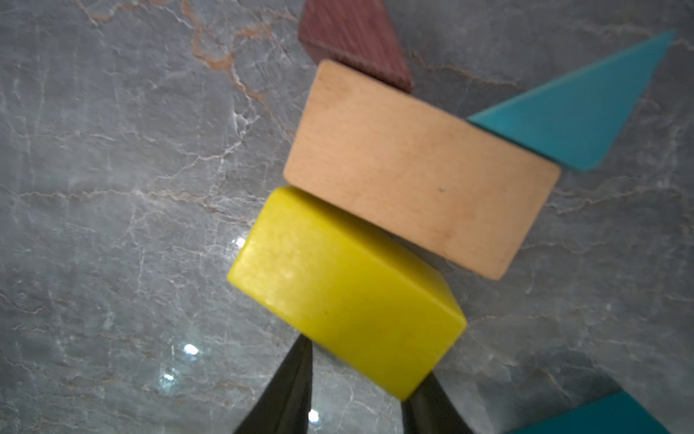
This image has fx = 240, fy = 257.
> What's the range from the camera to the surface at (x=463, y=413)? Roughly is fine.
10 centimetres.
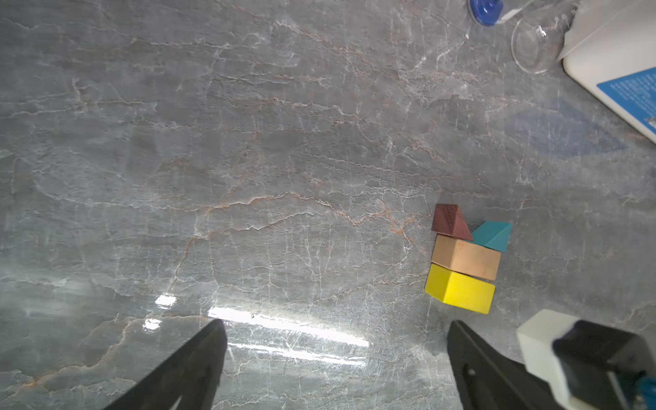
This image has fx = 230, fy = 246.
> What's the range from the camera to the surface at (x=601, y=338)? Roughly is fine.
12 centimetres.
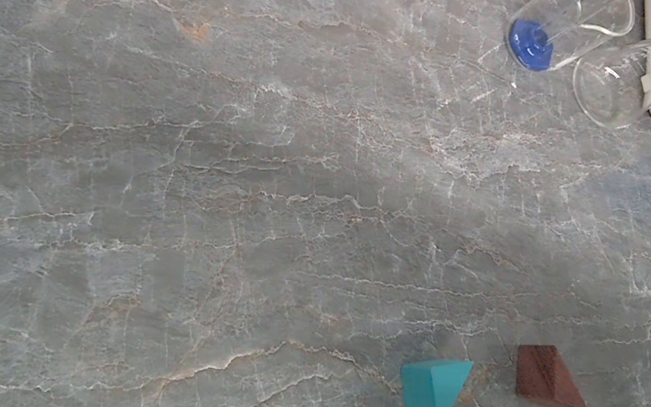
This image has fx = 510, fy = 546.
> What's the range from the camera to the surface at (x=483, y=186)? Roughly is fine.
35 centimetres.
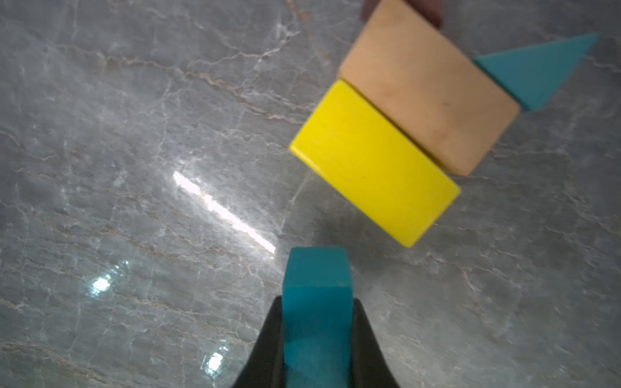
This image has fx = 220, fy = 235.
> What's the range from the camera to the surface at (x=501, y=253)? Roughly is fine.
12 centimetres.
